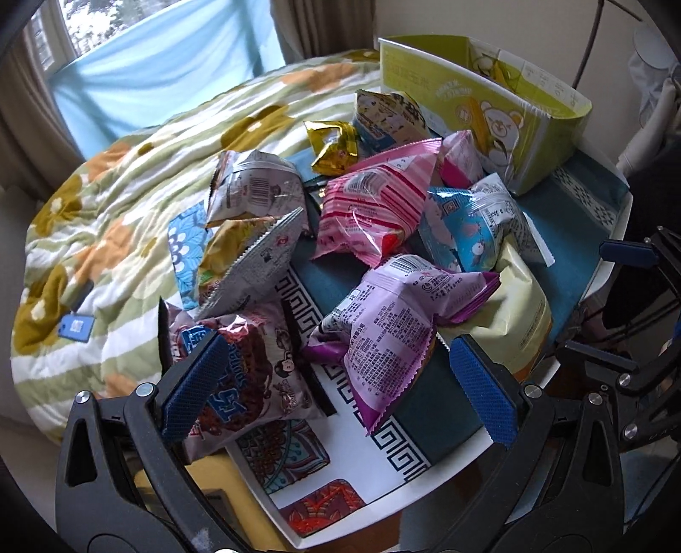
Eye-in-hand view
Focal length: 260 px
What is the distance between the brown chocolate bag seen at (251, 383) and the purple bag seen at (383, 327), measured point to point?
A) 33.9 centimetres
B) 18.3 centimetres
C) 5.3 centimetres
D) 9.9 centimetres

D

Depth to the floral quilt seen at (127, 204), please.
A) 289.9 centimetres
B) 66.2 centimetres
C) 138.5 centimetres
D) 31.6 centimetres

B

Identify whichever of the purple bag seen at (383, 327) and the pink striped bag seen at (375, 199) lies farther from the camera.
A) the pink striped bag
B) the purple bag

A

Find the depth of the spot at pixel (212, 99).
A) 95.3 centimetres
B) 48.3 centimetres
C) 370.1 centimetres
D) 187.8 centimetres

A

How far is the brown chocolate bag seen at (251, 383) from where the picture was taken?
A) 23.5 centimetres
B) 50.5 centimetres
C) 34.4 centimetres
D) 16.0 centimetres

D

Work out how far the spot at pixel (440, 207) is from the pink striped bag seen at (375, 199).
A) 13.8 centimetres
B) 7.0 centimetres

B

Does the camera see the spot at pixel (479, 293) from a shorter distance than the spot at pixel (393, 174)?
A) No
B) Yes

B

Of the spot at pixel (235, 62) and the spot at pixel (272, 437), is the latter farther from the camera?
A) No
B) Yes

A

